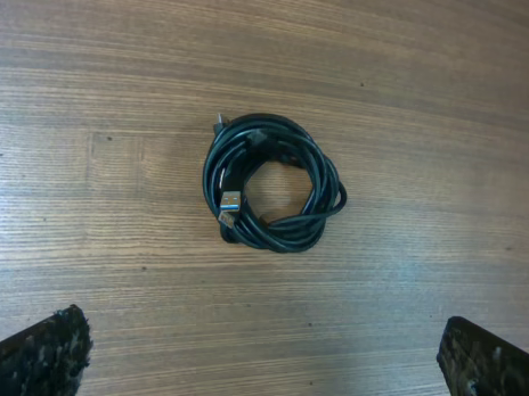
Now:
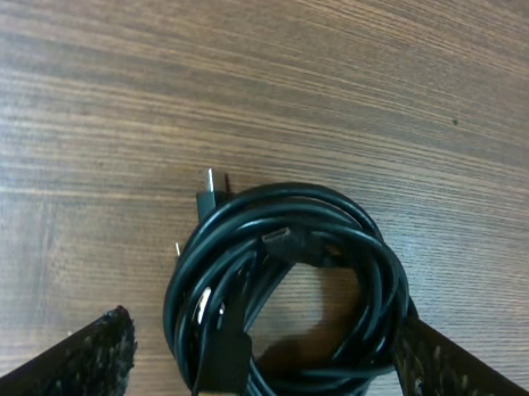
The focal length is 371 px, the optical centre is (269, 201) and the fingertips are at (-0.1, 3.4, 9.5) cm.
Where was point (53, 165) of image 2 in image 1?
[141, 118]
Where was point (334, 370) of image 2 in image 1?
[297, 217]
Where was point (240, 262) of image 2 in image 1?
[238, 154]
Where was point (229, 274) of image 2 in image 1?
[233, 160]
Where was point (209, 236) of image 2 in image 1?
[221, 139]
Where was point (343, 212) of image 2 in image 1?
[290, 127]
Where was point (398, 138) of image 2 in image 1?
[325, 96]
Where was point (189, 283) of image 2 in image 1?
[213, 166]
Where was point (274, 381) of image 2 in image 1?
[264, 224]
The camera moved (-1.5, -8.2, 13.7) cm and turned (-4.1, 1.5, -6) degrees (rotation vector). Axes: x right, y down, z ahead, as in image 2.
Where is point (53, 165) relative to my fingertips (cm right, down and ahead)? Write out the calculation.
Match in image 1: (141, 118)
Lens distortion: small
Corrected for the turn = (141, 118) rotated by (4.1, -1.5, 6) degrees = (138, 75)
Parallax in y = 75 − 165 = -90 px
Pixels from centre = 75 − 201 = -126 px
Depth = (focal length × move down − pixels from centre × move ahead) / parallax = (371 × (-8.2) − (-126) × 13.7) / (-90) = (-3042.2 − (-1726.2)) / (-90) = -1316 / (-90) = 14.6 cm
Right of the camera = (x − centre x) × depth / focal length = (53 − 269) × 14.6 / 371 = -8.5 cm
Down from the camera = (y − centre y) × depth / focal length = (165 − 201) × 14.6 / 371 = -1.4 cm
Offset = (right, down, depth) − fingertips = (-8.5, -1.4, 14.6) − (-0.1, 3.4, 9.5) = (-8.4, -4.8, 5.1) cm
Would closing now pinch that exact spot? no
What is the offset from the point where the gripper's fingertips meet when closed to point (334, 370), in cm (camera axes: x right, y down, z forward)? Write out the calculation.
Match in image 1: (297, 217)
Lens distortion: small
Corrected for the turn = (297, 217) rotated by (4.1, -1.5, 6) degrees = (287, 193)
Parallax in y = 193 − 370 = -177 px
Pixels from centre = 193 − 201 = -8 px
Depth = (focal length × move down − pixels from centre × move ahead) / parallax = (371 × (-8.2) − (-8) × 13.7) / (-177) = (-3042.2 − (-109.6)) / (-177) = -2932.6 / (-177) = 16.6 cm
Right of the camera = (x − centre x) × depth / focal length = (334 − 269) × 16.6 / 371 = 2.9 cm
Down from the camera = (y − centre y) × depth / focal length = (370 − 201) × 16.6 / 371 = 7.6 cm
Offset = (right, down, depth) − fingertips = (2.9, 7.6, 16.6) − (-0.1, 3.4, 9.5) = (3.0, 4.2, 7.1) cm
Would closing now pinch that exact spot? no
